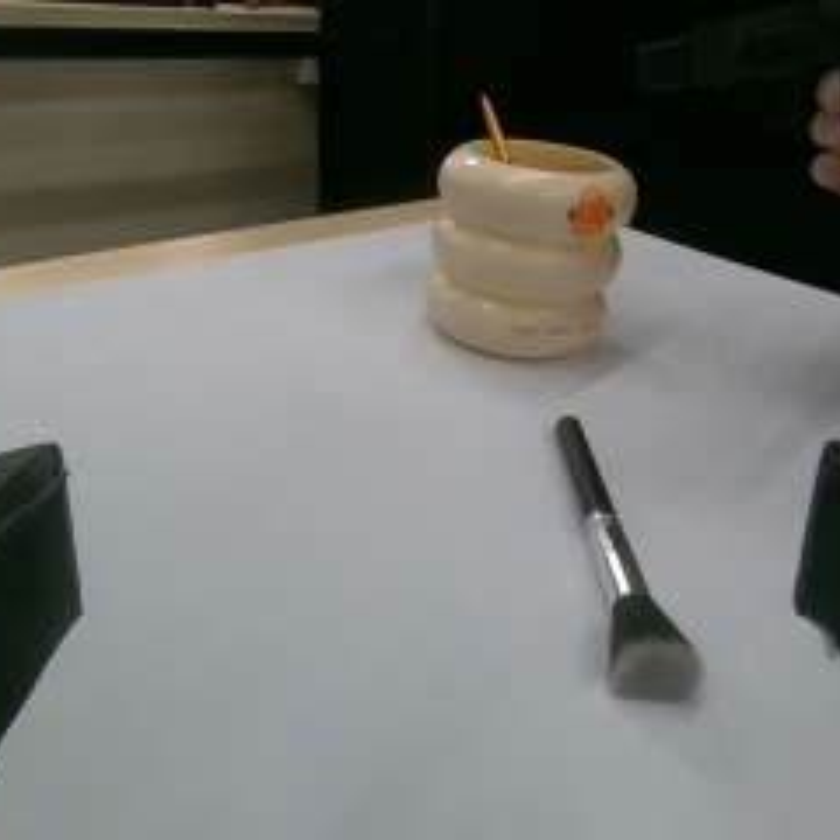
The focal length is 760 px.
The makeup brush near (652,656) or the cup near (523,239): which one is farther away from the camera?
the cup
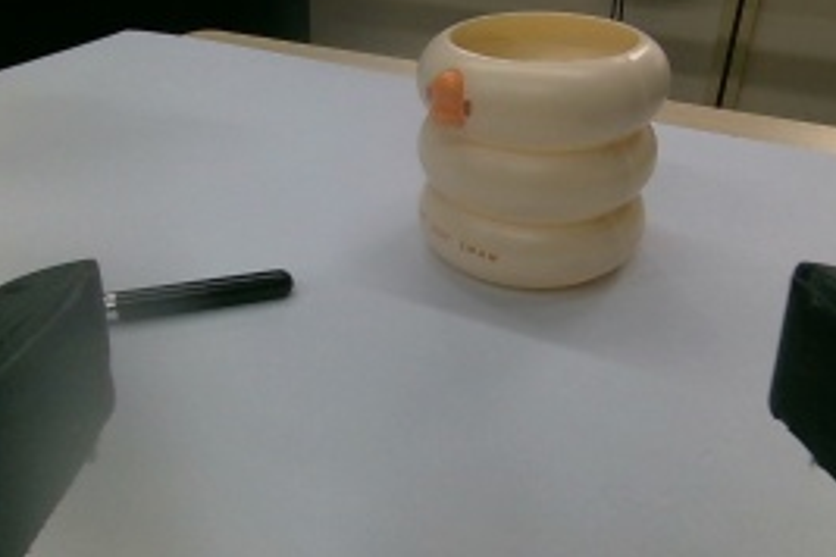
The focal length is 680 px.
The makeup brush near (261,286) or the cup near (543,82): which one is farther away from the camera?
the makeup brush
